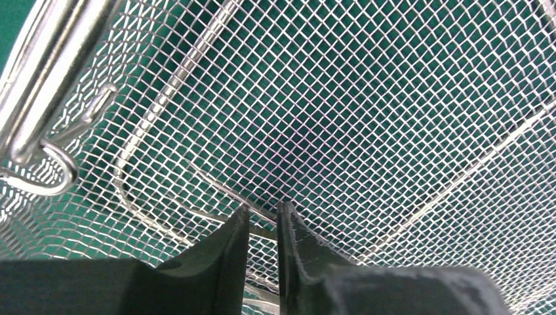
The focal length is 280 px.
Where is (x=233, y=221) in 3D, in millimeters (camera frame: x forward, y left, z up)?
(111, 19, -24)

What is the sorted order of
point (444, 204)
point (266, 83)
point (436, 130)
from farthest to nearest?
point (444, 204) → point (436, 130) → point (266, 83)

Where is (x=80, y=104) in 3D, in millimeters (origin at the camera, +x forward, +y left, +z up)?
(96, 70, 19)

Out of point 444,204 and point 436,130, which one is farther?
point 444,204

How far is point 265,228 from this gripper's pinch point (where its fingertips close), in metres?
0.025

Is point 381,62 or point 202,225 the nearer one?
point 381,62

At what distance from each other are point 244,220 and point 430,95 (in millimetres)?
111

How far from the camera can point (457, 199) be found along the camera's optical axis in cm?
17.3

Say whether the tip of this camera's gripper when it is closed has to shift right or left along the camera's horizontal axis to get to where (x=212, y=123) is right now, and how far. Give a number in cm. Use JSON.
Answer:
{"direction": "left", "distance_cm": 2.6}

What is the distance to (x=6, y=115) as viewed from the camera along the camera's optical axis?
0.061 m

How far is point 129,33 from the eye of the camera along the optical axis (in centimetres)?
10.5

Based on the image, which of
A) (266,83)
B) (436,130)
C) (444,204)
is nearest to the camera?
(266,83)

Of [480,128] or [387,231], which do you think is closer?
[480,128]

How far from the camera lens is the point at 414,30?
4.97 inches

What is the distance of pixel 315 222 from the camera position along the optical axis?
170 mm

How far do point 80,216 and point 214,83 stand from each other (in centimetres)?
9.6

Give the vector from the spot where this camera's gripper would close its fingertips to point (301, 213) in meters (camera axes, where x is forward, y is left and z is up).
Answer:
(0.018, -0.019, -0.007)

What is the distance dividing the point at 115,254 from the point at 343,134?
139 mm

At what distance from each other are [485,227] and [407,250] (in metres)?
0.054

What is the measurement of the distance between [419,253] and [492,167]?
0.072 metres

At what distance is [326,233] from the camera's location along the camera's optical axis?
175 millimetres

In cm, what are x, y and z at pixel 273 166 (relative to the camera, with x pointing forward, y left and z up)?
(15.0, 0.5, -0.3)

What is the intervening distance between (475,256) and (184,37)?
0.757 ft

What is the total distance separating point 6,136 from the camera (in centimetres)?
6.4

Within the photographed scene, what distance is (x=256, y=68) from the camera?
12.6cm

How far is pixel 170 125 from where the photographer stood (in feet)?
0.437

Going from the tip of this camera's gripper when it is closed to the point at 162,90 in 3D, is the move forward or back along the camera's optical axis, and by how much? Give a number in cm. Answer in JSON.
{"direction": "back", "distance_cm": 2.3}
